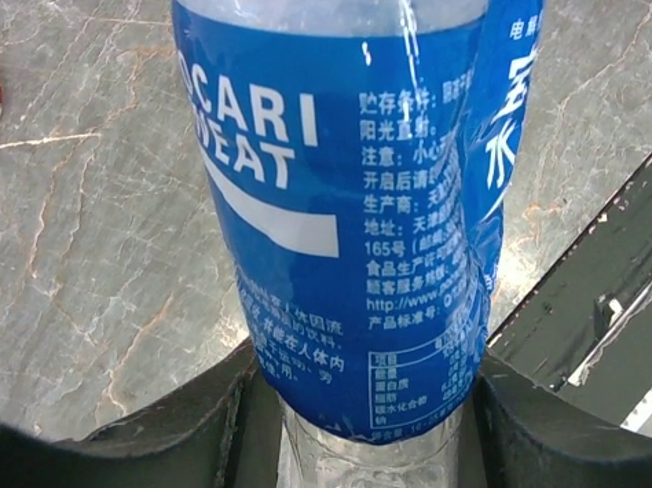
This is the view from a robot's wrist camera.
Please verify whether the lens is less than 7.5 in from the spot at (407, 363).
Yes.

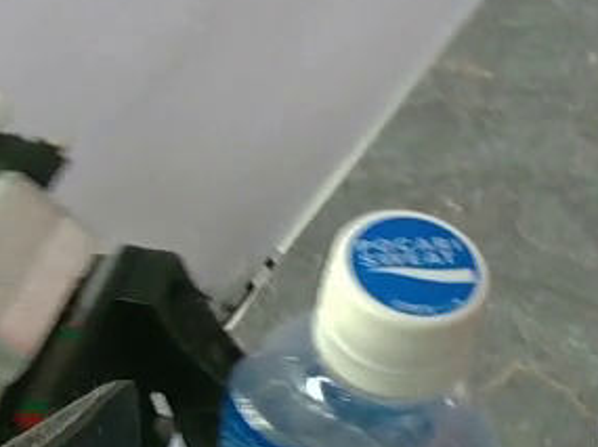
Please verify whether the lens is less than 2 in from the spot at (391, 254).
No.

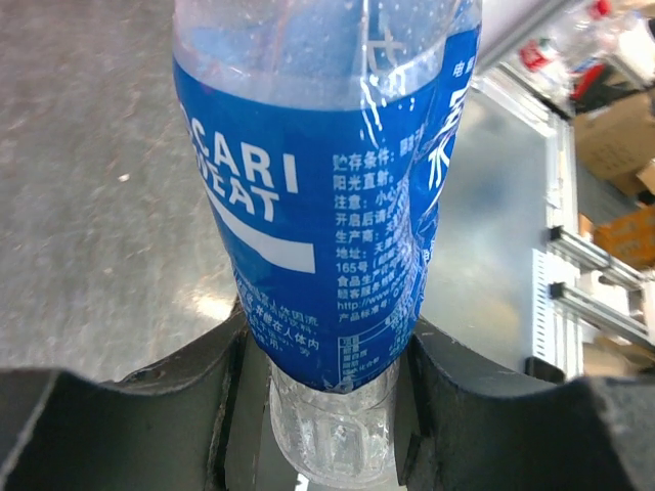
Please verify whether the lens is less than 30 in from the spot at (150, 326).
Yes.

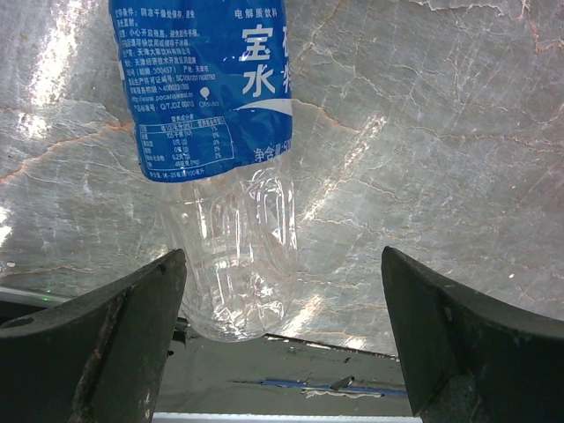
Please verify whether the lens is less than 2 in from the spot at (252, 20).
No.

